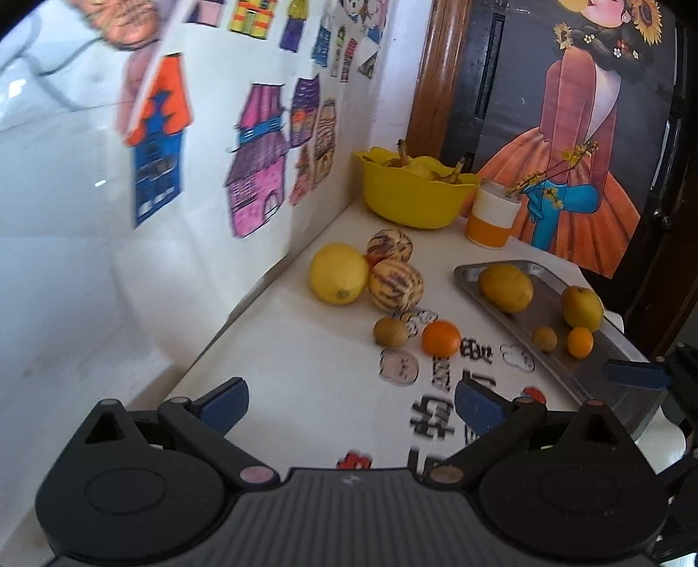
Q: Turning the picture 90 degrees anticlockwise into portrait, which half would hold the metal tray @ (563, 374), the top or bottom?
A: Top.
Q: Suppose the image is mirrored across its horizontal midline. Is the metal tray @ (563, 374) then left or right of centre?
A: Right.
